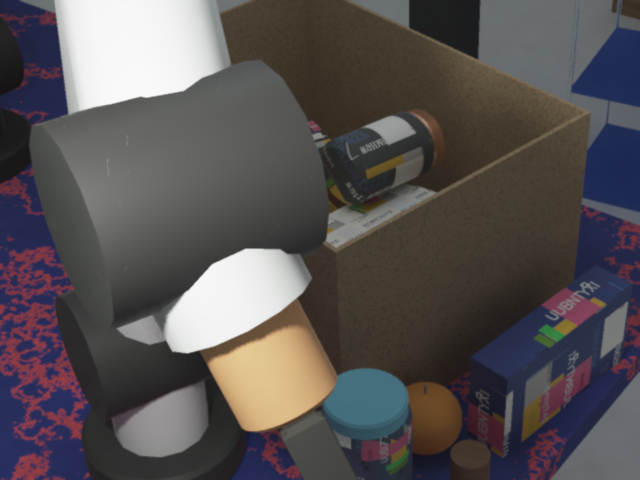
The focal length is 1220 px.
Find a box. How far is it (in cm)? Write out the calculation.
Pixel: (547, 359)
Edges: (468, 422), (631, 289)
Size in the image = sqrt((631 - 468)^2 + (422 - 289)^2) = 210 px
Real size ≈ 19.1 cm
Depth = focal length * real size / size in the image = 1220 * 19.1 / 210 = 111.0 cm
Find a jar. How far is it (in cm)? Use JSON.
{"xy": [372, 423], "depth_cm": 88.0}
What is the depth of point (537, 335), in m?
1.04
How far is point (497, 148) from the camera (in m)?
1.20
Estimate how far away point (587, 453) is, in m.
2.08
